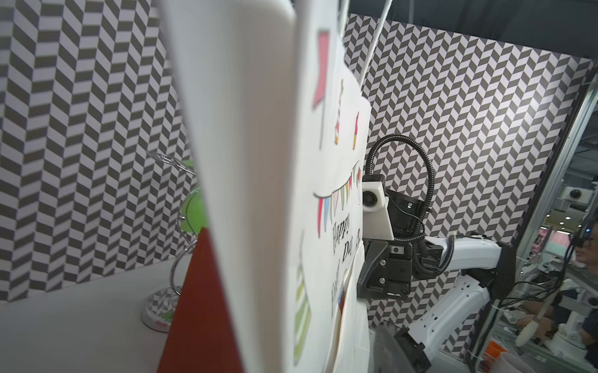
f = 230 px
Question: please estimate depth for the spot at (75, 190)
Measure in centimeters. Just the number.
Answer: 52.6

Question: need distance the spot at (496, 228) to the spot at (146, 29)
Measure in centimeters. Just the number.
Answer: 101.2

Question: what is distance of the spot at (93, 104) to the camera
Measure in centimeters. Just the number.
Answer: 51.0

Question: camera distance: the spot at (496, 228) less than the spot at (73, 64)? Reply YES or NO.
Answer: NO

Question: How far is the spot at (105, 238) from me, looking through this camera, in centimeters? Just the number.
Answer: 60.1

